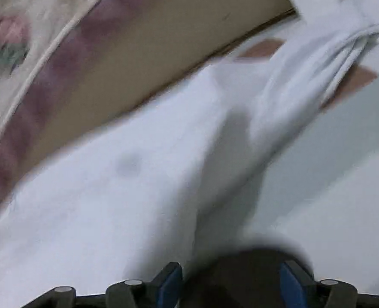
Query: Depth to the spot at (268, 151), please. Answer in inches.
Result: 8.9 in.
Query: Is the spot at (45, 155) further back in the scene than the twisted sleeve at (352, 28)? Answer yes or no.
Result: Yes.
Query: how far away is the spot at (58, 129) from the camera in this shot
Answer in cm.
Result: 41.9 cm.
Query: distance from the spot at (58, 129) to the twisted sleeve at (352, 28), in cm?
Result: 39.9 cm.
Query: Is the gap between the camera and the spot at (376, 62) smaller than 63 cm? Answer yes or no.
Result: Yes.
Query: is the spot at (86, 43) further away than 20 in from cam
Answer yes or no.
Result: No.
